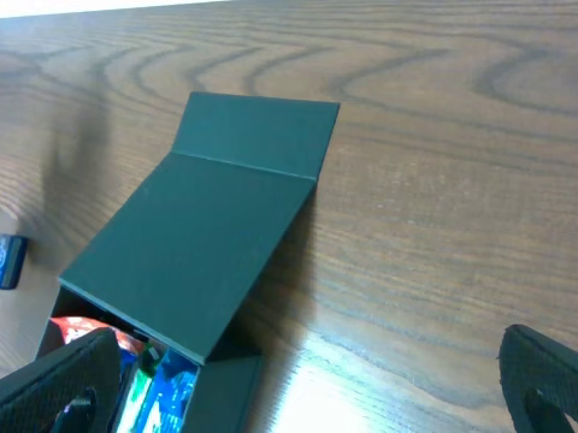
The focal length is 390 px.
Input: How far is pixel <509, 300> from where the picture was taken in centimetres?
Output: 27 cm.
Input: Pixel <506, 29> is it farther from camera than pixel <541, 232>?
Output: Yes.
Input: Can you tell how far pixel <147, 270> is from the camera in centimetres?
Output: 36 cm.
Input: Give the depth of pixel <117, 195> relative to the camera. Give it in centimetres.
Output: 50 cm.
